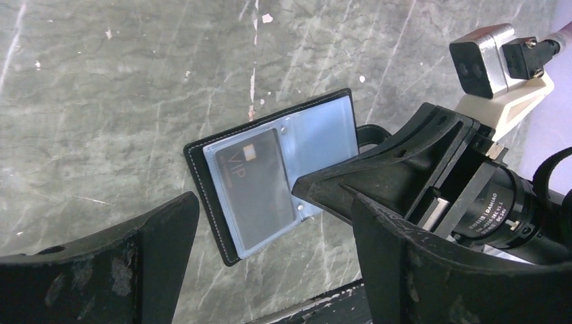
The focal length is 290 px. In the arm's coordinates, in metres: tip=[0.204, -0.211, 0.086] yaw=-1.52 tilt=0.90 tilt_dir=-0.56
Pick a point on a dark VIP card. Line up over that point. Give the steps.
Dark VIP card: at (249, 161)
Where the gripper would land: (218, 172)
Offset right in the picture ≈ 0.024 m
Offset up in the picture ≈ 0.005 m
Picture right, in the arm's axes = (cos(yaw), sin(yaw)) = (cos(-1.52), sin(-1.52)) = (0.051, -0.999)
Picture up, in the arm's axes = (-sin(yaw), cos(yaw)) = (0.999, 0.051)
Move = offset right × picture right + offset up × picture up = 0.024 × (0.051, -0.999) + 0.005 × (0.999, 0.051) = (0.006, -0.024) m
New position = tip + move = (0.204, -0.211) + (0.006, -0.024) = (0.210, -0.235) m
Distance to move = √(0.006² + (-0.024)²) = 0.025 m
Lined up already (within 0.02 m)? 0.025 ≥ 0.02, so no
